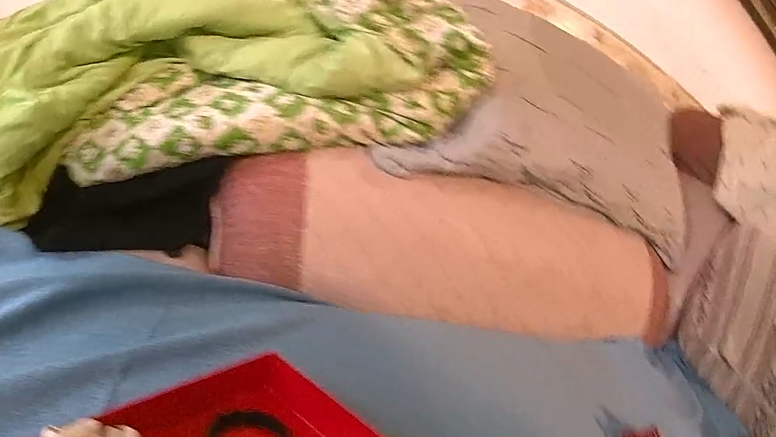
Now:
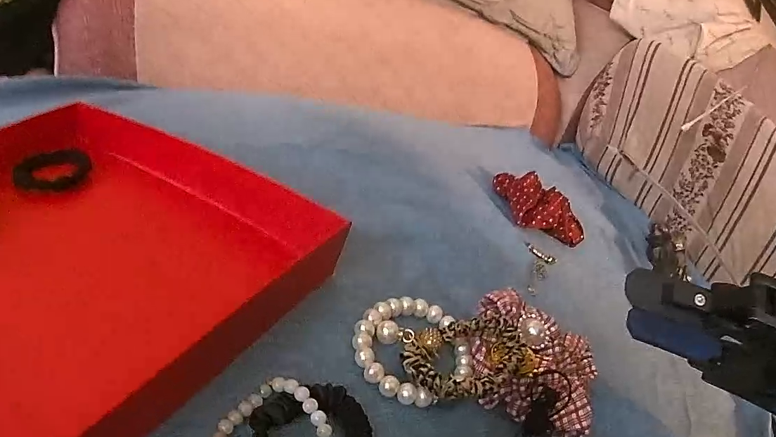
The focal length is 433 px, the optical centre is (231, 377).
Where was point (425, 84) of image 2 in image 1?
[561, 305]
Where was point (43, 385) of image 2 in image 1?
out of view
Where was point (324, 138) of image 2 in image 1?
[485, 399]
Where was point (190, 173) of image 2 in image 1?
out of view
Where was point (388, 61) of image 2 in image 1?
[532, 283]
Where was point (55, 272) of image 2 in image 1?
out of view
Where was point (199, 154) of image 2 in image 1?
out of view
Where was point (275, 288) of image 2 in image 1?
out of view
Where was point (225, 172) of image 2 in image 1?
out of view
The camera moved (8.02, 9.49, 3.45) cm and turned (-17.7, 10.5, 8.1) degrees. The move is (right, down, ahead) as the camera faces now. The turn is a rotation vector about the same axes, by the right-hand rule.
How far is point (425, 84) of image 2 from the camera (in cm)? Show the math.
Match in image 1: (561, 305)
Lens distortion: too large to triangulate
Estimated depth ≈ 45.8 cm
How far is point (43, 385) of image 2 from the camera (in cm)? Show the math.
Match in image 1: out of view, so can't triangulate
Estimated depth ≈ 16.5 cm
